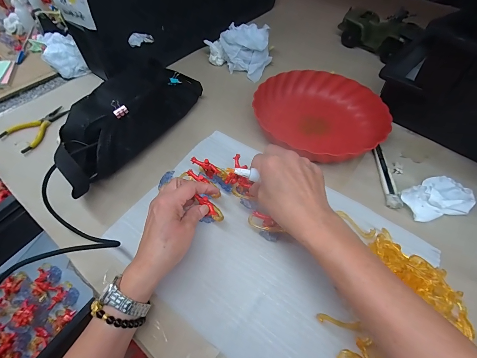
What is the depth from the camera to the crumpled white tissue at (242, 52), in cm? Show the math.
Edges: (203, 42), (268, 42)
Real span parallel to the image plane: about 15.7 cm
Span in pixels = 268 - 203 = 65 px
Focal length: about 260 px
Distance from the camera = focal length * real span / span in pixels = 260 * 15.7 / 65 = 62.8 cm
